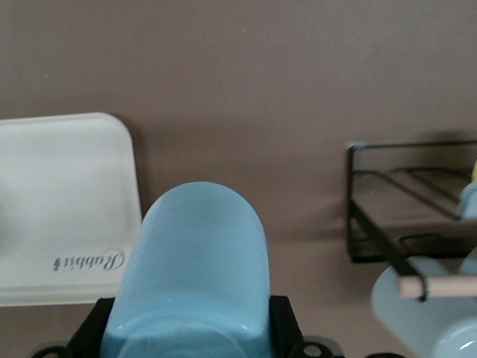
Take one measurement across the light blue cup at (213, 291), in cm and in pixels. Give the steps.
True span ≈ 5.5 cm
Opposite edges: (119, 291), (269, 291)
Span in the image = 269 - 119 = 150 px
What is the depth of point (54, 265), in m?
0.448
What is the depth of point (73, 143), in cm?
41.2
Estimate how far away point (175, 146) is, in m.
0.411
